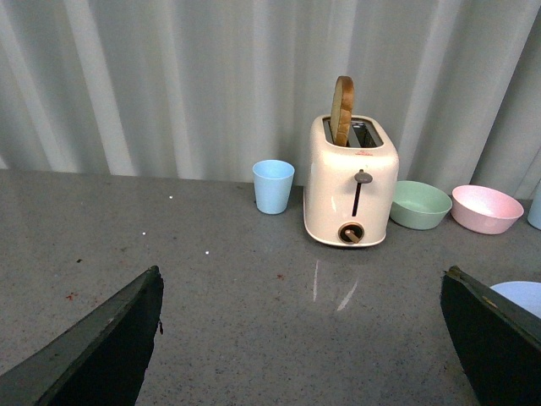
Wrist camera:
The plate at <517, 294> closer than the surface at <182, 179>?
Yep.
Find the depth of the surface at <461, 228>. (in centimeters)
62.0 centimeters from the camera.
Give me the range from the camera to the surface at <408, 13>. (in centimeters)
Somewhere near 57.0 centimeters.
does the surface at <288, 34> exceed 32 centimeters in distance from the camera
Yep.
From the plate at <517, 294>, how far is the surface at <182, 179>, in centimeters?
That's roughly 63.6 centimeters.
